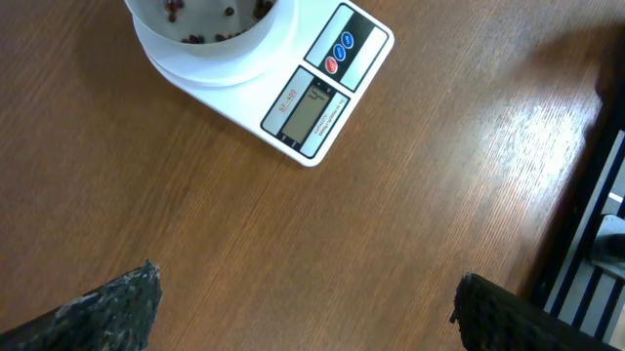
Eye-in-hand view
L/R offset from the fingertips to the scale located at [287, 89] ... 2.2 centimetres left
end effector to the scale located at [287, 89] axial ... 21.6 centimetres
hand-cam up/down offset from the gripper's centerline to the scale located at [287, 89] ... 1.8 centimetres up
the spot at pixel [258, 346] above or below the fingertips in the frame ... below
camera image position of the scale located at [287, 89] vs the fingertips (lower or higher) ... higher
